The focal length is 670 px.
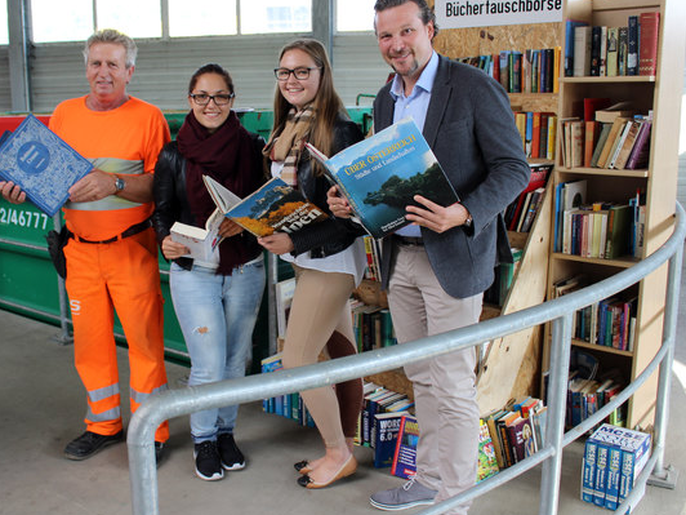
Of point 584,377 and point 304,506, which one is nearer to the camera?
point 304,506

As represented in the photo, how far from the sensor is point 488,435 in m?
2.88

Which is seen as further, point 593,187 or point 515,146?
point 593,187

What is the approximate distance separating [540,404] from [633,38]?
174 centimetres

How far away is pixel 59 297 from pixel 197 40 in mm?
7580

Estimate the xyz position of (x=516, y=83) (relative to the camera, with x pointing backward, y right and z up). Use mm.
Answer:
(-3717, 955, 960)

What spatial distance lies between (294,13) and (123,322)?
875 centimetres

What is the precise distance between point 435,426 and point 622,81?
1954 mm

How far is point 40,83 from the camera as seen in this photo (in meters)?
12.0

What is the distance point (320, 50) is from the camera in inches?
91.5

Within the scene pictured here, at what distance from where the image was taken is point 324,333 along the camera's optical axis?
2514 mm

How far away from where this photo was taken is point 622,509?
6.86ft

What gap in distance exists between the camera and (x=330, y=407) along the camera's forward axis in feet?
8.62

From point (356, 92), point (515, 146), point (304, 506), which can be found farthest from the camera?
point (356, 92)

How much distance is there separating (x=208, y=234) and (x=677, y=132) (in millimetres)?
2311

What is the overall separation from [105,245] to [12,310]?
2793 mm

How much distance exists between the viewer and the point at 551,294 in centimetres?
342

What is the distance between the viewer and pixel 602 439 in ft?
9.17

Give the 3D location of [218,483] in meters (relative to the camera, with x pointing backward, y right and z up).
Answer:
(-2.79, -0.52, -0.94)

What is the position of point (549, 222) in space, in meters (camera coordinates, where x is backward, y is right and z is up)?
(-3.36, 1.03, 0.17)

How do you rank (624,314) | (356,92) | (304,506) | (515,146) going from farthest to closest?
(356,92)
(624,314)
(304,506)
(515,146)

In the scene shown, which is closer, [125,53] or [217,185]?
[217,185]

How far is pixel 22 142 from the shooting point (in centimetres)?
255
